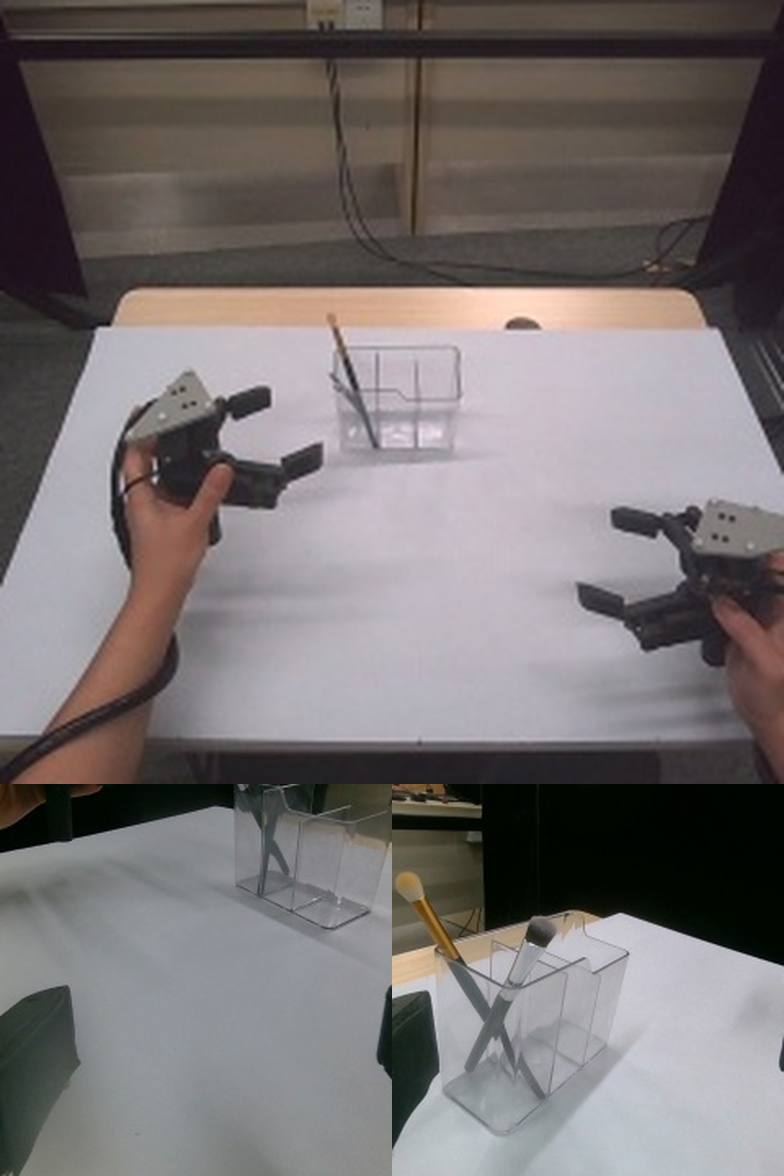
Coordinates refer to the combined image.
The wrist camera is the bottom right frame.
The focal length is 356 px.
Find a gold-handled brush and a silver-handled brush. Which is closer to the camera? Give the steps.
Gold-handled brush: pixel (428, 920), depth ≈ 17.8 cm
Silver-handled brush: pixel (523, 961), depth ≈ 15.2 cm
Compare the depths: 15.2 < 17.8
Closer: silver-handled brush
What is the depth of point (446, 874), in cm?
164.4
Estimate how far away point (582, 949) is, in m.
0.284
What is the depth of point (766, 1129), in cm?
24.2
